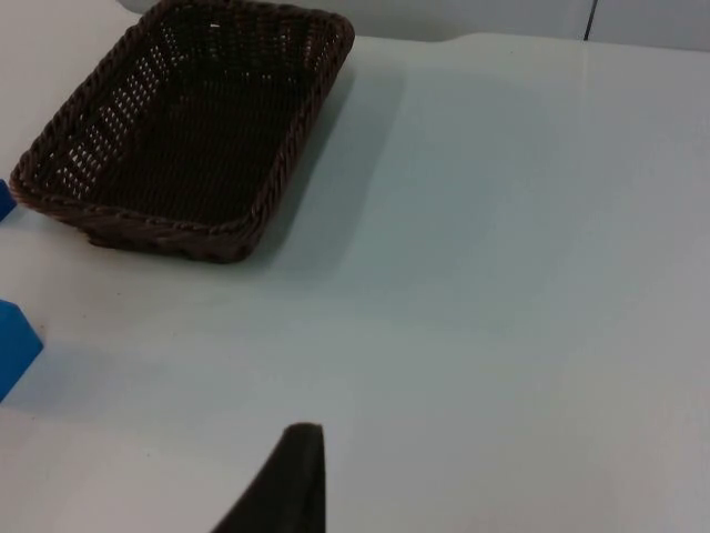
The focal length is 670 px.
Depth to point (134, 373), please. (in m)
Looking through the camera, point (134, 373) is about 0.458 m away.
Depth to point (373, 130), please. (in m)
Looking through the camera, point (373, 130) is about 0.624 m away.
Depth to point (223, 445), please. (in m)
Looking through the camera, point (223, 445) is about 0.423 m away.
Depth to the basket near (166, 240), please. (in m)
Looking through the camera, the basket near (166, 240) is about 0.477 m away.
